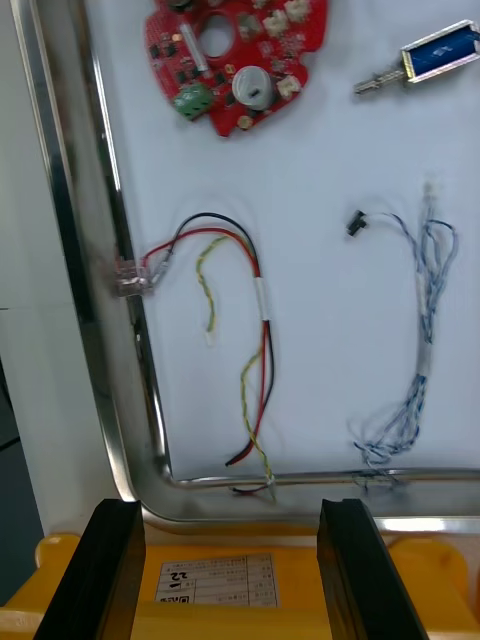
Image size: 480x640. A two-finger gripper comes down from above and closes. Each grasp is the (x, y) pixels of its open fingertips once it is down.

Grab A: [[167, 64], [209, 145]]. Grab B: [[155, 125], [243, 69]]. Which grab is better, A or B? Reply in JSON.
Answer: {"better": "A", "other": "blocked"}

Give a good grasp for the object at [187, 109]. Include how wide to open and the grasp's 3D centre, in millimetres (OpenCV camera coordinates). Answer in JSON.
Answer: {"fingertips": [[170, 43], [223, 154]], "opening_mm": 59, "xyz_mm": [-17, -110, 196]}

